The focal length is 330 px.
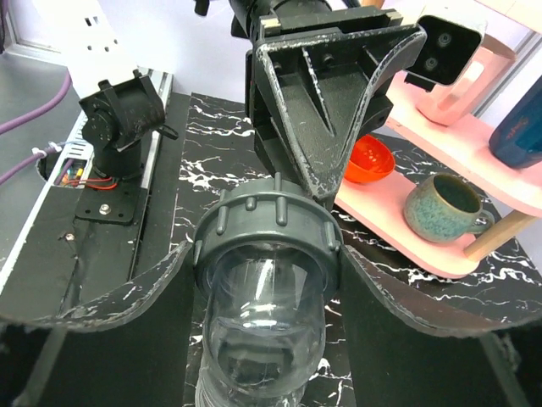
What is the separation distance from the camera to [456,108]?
443 mm

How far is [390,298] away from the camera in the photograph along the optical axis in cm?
8.6

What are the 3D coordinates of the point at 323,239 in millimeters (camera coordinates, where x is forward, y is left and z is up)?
(131, -20, -13)

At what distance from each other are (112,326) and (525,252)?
2.706 ft

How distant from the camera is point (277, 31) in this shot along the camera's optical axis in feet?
0.555

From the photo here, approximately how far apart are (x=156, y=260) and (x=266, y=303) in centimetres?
33.7

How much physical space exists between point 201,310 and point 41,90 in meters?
0.471

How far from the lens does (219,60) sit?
0.684 metres

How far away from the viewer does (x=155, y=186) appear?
1.638ft

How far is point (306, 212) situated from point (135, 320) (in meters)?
0.077

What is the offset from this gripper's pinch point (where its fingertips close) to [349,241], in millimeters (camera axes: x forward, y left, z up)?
(396, -125, -36)

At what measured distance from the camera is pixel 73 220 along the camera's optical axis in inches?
16.45

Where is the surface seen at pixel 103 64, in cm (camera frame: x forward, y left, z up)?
(36.3, 18.9, 15.8)

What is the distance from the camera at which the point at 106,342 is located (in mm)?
64

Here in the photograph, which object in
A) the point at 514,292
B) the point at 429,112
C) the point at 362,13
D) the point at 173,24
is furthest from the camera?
the point at 173,24

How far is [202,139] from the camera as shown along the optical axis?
1.966ft

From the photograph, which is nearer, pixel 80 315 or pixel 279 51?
pixel 80 315

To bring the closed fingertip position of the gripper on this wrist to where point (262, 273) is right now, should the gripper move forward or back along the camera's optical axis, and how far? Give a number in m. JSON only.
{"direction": "back", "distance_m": 0.025}

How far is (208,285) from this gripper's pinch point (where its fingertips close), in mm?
31

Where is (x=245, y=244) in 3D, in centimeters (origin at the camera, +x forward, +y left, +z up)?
(12.4, 1.1, -1.4)

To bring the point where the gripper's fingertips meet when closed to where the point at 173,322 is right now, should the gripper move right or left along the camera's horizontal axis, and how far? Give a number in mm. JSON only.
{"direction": "left", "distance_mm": 31}

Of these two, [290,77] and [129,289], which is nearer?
[129,289]

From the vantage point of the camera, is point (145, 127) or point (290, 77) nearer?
point (290, 77)

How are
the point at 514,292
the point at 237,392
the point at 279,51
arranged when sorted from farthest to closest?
the point at 514,292 > the point at 279,51 > the point at 237,392

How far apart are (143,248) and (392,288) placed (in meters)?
0.392

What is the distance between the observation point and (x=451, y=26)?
0.682 feet

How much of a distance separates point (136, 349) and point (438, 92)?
1.574 ft
